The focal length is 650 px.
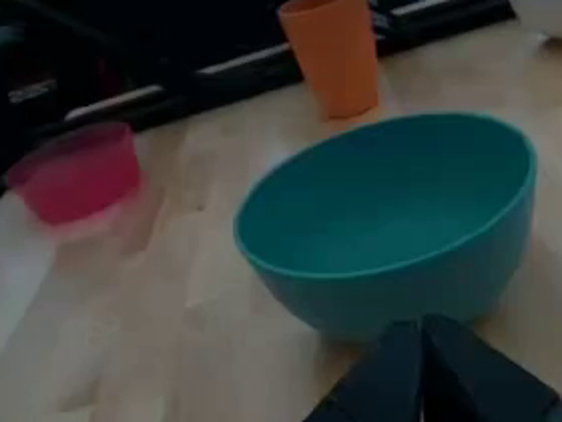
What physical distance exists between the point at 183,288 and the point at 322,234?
11.4 cm

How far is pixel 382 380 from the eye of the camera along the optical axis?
0.08 metres

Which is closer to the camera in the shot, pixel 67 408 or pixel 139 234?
pixel 67 408

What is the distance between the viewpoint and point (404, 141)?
35.1cm

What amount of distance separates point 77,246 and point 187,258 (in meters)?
0.12

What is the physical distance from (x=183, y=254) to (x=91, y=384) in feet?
0.40

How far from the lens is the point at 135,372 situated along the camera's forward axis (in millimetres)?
363

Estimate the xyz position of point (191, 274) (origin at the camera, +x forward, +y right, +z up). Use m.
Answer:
(0.434, -0.057, -0.042)

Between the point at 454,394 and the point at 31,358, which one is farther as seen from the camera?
the point at 31,358

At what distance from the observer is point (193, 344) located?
36.7 cm

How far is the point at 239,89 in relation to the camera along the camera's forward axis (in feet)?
2.41

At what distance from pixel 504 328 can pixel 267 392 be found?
0.12 meters

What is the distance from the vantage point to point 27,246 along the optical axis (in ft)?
1.84

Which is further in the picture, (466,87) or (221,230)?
(466,87)

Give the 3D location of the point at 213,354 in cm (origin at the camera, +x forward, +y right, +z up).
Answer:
(35.4, -3.5, -7.7)

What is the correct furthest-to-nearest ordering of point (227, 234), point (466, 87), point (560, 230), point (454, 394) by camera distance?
point (466, 87), point (227, 234), point (560, 230), point (454, 394)

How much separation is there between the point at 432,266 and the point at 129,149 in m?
0.40

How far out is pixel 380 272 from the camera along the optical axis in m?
0.25

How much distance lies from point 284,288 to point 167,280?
0.597 ft

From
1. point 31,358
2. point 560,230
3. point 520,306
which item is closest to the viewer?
point 520,306

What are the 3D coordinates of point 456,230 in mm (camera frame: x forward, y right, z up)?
(335, 92, -10)

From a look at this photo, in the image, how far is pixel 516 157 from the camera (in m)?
0.30

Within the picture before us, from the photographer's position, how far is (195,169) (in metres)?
0.59
